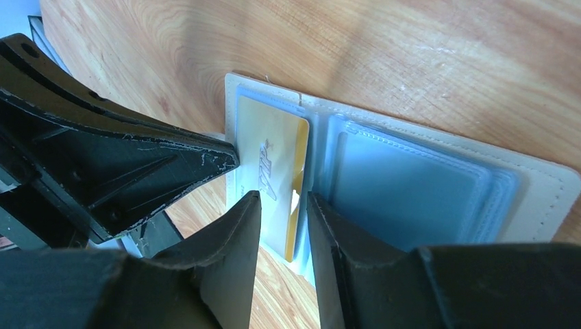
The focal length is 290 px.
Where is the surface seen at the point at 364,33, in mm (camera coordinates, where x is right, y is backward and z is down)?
(30, -113, -50)

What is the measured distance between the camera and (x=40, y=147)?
0.130m

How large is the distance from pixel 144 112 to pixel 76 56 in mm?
185

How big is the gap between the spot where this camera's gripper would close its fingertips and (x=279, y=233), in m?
0.035

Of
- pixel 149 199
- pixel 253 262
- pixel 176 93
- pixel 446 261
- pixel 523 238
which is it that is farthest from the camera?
pixel 176 93

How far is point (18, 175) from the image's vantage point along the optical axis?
0.121m

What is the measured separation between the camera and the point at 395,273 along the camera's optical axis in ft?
0.141

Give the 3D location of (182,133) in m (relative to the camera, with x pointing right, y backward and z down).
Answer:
(-0.059, -0.165, -0.017)

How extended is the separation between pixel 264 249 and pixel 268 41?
130 mm

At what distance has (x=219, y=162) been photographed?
172 mm

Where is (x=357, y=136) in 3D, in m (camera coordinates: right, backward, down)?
(0.030, -0.127, -0.011)

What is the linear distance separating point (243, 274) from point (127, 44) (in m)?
0.251

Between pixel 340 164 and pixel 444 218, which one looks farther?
pixel 340 164

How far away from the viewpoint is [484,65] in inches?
3.57

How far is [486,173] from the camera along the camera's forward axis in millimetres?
98

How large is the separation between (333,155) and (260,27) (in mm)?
75

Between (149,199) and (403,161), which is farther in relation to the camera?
(149,199)

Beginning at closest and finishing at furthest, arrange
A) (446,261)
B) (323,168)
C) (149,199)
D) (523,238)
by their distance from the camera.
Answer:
1. (446,261)
2. (523,238)
3. (323,168)
4. (149,199)

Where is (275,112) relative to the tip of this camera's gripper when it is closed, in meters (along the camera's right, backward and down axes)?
(0.000, -0.003, -0.044)

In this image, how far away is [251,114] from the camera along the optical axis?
16.4cm

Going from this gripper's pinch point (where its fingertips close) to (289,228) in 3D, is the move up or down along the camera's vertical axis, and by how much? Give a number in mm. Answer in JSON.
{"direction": "down", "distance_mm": 19}

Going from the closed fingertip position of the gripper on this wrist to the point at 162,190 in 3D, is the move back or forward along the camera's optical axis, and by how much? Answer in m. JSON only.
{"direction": "forward", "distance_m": 0.019}

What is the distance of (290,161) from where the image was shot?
15.2 centimetres

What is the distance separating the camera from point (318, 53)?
130 millimetres

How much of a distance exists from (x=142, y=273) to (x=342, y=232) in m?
0.063

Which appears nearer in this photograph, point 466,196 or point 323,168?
point 466,196

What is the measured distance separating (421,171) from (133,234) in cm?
37.0
